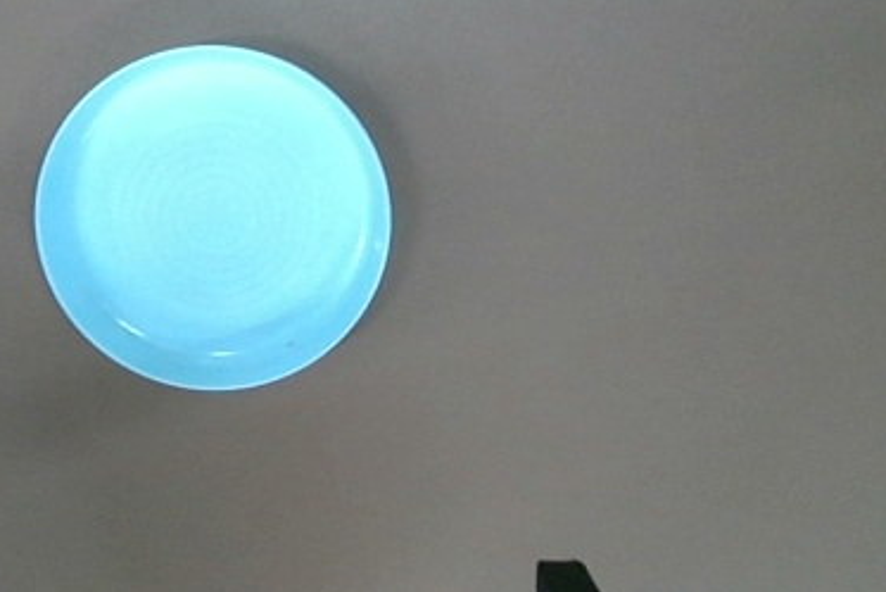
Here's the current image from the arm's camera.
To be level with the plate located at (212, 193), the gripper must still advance 337 millimeters.
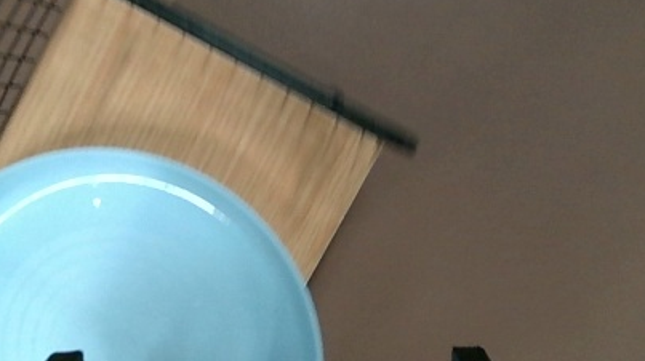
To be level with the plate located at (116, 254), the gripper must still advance 103 millimeters.
